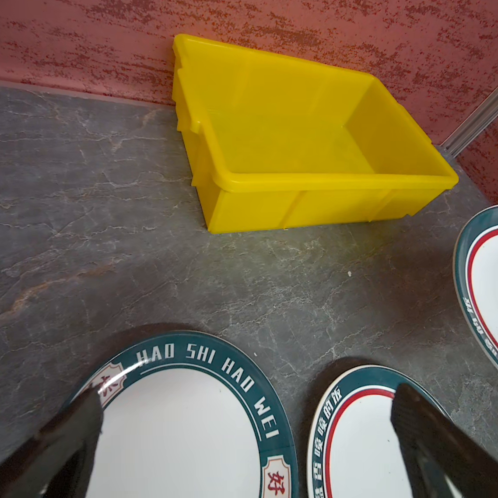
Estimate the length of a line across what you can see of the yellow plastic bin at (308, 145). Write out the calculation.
Actual span ≈ 24.7 cm
Edges: (309, 61), (322, 224)
Span in pixels = sqrt((322 - 309)^2 + (224 - 61)^2) = 164 px
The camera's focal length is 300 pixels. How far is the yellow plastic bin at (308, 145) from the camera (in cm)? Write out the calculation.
Distance from the camera = focal length * actual span / span in pixels = 300 * 24.7 / 164 = 45.2 cm
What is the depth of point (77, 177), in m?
0.331
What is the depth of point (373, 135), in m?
0.509
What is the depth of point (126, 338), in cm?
25.8
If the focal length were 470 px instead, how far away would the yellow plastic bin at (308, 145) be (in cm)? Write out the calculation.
Distance from the camera = focal length * actual span / span in pixels = 470 * 24.7 / 164 = 70.8 cm
